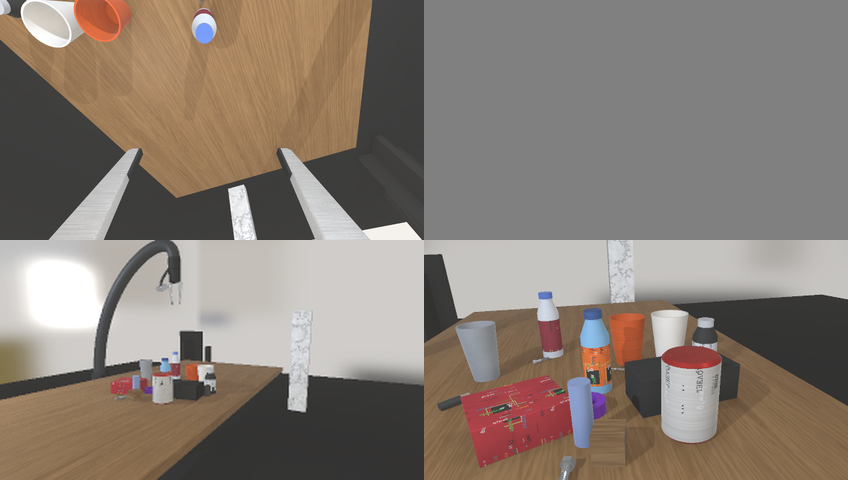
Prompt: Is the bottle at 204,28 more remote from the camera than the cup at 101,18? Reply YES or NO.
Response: NO.

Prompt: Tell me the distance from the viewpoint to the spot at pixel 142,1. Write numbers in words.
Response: Thirty-eight centimetres.

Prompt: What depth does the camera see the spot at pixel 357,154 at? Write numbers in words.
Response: One hundred eighty-seven centimetres.

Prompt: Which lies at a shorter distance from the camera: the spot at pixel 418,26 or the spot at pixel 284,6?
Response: The spot at pixel 284,6.

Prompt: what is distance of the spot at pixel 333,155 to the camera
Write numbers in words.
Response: One hundred eighty-seven centimetres.

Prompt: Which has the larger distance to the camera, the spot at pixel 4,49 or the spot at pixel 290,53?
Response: The spot at pixel 4,49.

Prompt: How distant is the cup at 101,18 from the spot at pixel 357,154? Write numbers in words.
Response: Two hundred forty-one centimetres.

